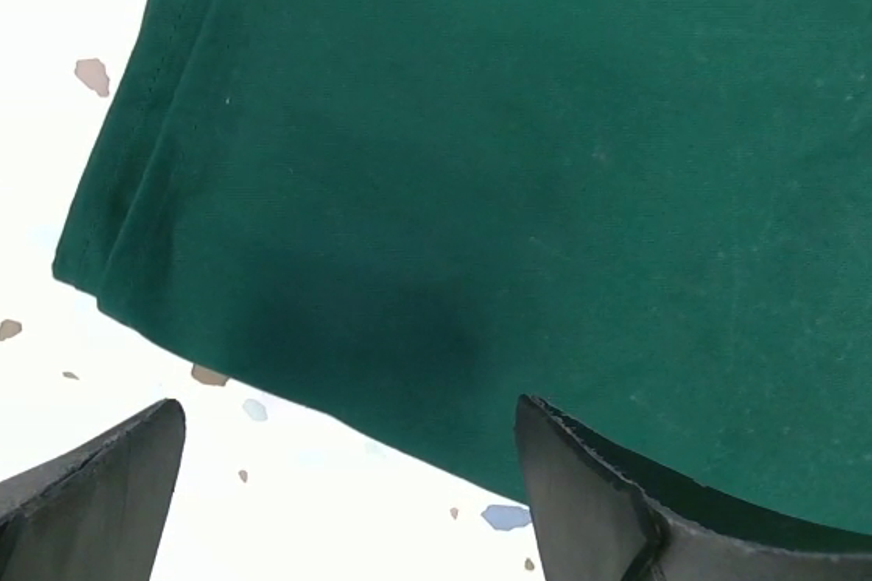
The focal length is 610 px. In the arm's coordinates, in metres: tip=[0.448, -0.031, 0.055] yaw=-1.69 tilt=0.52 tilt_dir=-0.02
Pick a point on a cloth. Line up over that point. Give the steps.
Cloth: pixel (416, 178)
Going straight down, the gripper lands at: (362, 346)
Error right in the picture ≈ 0.015 m
Error up in the picture ≈ 0.050 m
Picture right, in the arm's axes = (cos(yaw), sin(yaw)) = (cos(-1.69), sin(-1.69)) = (-0.119, -0.993)
Picture up, in the arm's axes = (-sin(yaw), cos(yaw)) = (0.993, -0.119)
Move = error right × picture right + error up × picture up = 0.015 × (-0.119, -0.993) + 0.050 × (0.993, -0.119) = (0.048, -0.021) m
New position = tip + move = (0.448, -0.031) + (0.048, -0.021) = (0.496, -0.052) m
Distance to move = √(0.048² + (-0.021)²) = 0.052 m
Lined up before the move (within 0.02 m)? 0.052 ≥ 0.02, so no
